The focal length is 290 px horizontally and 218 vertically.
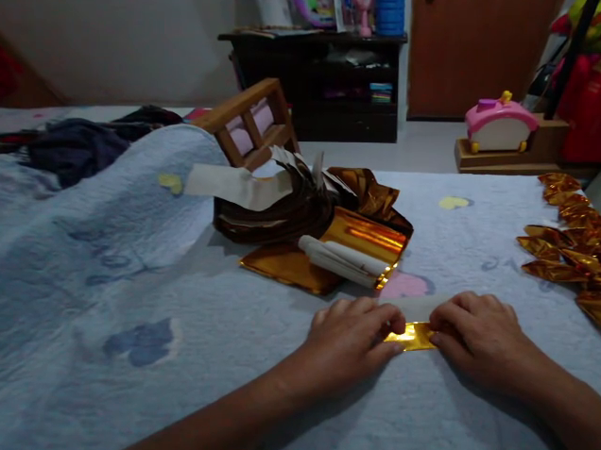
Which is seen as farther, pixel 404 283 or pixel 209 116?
pixel 209 116

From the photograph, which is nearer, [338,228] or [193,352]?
[193,352]

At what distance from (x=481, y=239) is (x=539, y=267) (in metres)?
0.095

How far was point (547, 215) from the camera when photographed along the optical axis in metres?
0.390

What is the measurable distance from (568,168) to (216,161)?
1169mm

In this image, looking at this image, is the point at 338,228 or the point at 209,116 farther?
the point at 209,116

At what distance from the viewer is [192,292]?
0.414m

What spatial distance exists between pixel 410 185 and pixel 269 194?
259mm

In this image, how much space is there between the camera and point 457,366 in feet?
0.789

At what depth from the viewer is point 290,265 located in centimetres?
42.0

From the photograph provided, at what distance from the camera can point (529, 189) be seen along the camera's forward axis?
0.455m

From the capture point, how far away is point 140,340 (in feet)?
1.222

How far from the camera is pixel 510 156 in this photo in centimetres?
95.7

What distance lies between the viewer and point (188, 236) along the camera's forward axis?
605 millimetres

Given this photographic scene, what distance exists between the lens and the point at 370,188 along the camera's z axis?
46.0 cm

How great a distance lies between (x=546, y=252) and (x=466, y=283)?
130mm

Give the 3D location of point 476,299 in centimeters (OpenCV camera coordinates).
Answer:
(18.3, 10.5, 27.0)

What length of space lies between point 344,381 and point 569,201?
1.645 feet

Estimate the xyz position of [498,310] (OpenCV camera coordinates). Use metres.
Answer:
(0.200, 0.118, 0.256)

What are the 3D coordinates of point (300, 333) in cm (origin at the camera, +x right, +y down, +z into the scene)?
(0.1, 15.7, 32.9)

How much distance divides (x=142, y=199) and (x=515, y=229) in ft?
1.904
